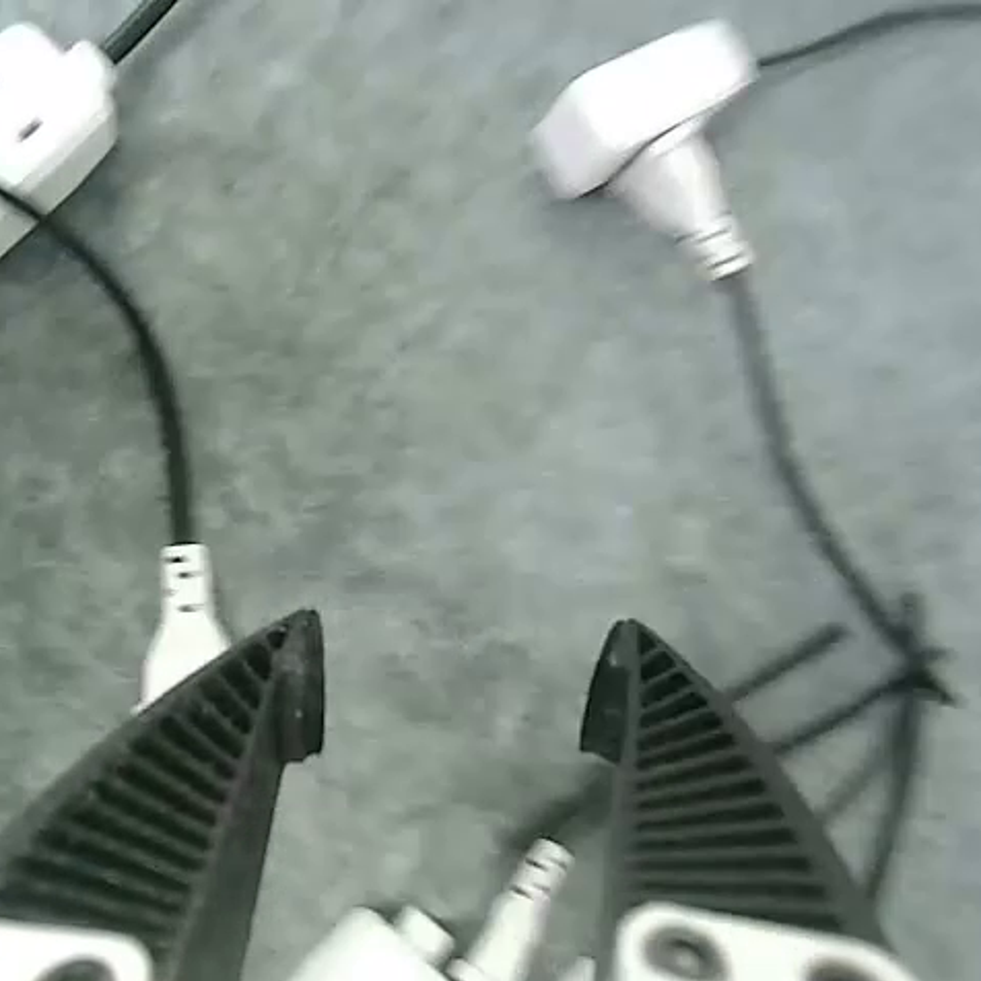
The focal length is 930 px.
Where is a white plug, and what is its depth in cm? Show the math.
Pixel: (190, 637)
Opposite edges: (159, 623), (226, 634)
Apparent size = √((226 - 159)² + (634 - 623)²) = 68 px
True size ≈ 1.5 cm
Depth = focal length · true size / apparent size = 930 · 1.5 / 68 = 20.5 cm
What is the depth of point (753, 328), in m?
0.256
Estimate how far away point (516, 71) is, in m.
0.247
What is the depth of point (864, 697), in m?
0.251
